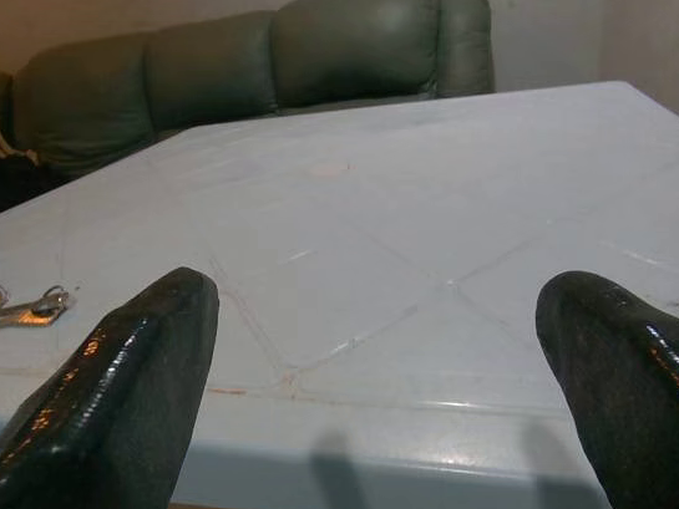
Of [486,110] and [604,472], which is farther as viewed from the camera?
[486,110]

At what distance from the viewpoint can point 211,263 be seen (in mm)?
368

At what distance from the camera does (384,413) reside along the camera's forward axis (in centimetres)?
20.4

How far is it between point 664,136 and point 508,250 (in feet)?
1.007

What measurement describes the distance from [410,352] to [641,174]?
30.0 cm

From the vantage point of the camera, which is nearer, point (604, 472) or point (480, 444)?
point (604, 472)

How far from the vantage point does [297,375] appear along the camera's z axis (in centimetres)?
23.5

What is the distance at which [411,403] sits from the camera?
20.7cm

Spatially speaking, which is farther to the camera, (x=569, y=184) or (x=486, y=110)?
(x=486, y=110)

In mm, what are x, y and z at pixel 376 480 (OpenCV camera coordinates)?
(13, 82, 179)

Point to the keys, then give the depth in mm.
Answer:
[8,310], 329 mm

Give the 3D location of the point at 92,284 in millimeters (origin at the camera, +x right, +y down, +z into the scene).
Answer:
(-179, 22, 361)

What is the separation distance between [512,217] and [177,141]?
68.7cm

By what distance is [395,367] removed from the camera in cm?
22.9

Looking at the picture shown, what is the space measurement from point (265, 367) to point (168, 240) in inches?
8.92

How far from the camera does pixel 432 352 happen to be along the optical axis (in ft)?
0.772

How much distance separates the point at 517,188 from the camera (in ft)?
1.389

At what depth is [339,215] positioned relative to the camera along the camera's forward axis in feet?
1.386
